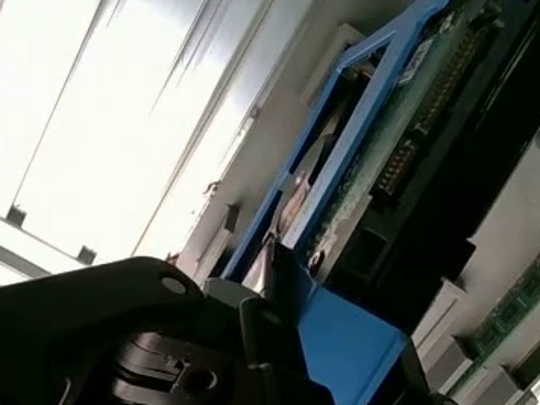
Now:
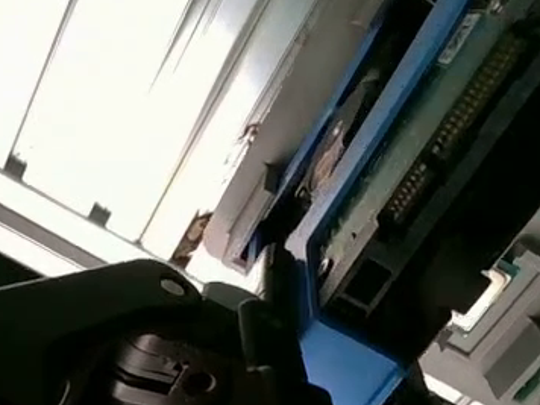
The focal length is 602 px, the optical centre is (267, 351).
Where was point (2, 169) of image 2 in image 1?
[4, 218]
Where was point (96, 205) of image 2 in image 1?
[84, 248]
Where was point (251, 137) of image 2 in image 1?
[212, 192]
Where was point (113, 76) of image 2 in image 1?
[98, 142]
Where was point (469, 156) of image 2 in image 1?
moved
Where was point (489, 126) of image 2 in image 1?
moved
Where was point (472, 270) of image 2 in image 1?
moved
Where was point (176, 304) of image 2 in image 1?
on the gripper
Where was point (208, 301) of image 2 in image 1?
on the gripper
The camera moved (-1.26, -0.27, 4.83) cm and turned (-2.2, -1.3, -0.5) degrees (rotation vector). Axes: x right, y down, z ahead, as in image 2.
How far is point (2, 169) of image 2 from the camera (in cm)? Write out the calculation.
Same point in image 1: (4, 218)
Lens distortion: small
Corrected for the turn = (4, 218) rotated by (2.2, 1.3, 0.5) degrees = (19, 193)
Disparity in y = 193 - 169 = 24 px
Pixels from centre = 193 - 351 = -158 px
Depth = (focal length * move down - pixels from centre * move ahead) / disparity = (602 * (-0.27) - (-158) * 4.83) / 24 = (-162.54 - (-763.14)) / 24 = 600.6 / 24 = 25.0 cm
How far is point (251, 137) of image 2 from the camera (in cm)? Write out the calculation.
Same point in image 1: (212, 192)
Lens distortion: small
Corrected for the turn = (212, 192) rotated by (2.2, 1.3, 0.5) degrees = (227, 167)
Disparity in y = 167 - 137 = 30 px
Pixels from centre = 167 - 351 = -184 px
Depth = (focal length * move down - pixels from centre * move ahead) / disparity = (602 * (-0.27) - (-184) * 4.83) / 30 = (-162.54 - (-888.72)) / 30 = 726.18 / 30 = 24.2 cm
